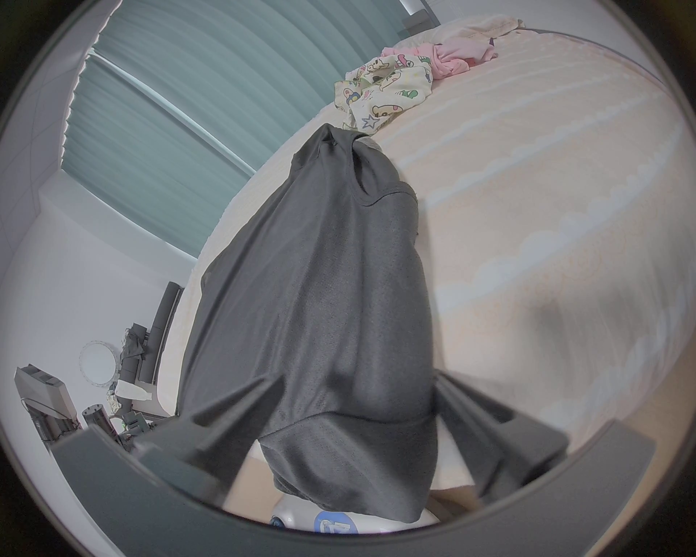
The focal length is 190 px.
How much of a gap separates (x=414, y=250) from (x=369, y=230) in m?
0.040

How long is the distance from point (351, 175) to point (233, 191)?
74.81 inches

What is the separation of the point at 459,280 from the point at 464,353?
39 mm

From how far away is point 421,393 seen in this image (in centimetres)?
7.3

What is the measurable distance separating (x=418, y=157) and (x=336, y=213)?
0.103m

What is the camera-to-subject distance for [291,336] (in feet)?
0.487

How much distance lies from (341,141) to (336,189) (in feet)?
0.352

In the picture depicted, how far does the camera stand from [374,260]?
116mm

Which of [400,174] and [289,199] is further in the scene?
[289,199]

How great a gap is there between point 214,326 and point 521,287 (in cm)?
39.8

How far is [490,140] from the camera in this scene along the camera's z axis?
4.63 inches

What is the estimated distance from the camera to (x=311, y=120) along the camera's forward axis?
2.849 feet

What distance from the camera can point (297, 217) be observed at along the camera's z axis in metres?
0.255

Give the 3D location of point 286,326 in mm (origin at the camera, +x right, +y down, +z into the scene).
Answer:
(-53, 42, 156)

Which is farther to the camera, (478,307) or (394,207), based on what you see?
(394,207)

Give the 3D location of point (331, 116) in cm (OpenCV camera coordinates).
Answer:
(-5.9, -59.5, 55.9)

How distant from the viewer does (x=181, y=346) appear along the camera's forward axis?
1.442ft

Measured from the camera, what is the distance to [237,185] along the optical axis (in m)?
1.512

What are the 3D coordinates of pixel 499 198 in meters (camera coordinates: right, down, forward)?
(0.099, -0.053, 0.096)

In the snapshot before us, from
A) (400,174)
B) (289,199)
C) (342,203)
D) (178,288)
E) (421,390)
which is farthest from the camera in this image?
(178,288)

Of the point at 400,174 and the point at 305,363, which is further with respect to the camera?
the point at 400,174

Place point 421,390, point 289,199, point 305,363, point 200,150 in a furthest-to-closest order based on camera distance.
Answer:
point 200,150 > point 289,199 > point 305,363 > point 421,390

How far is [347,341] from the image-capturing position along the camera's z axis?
11.6cm
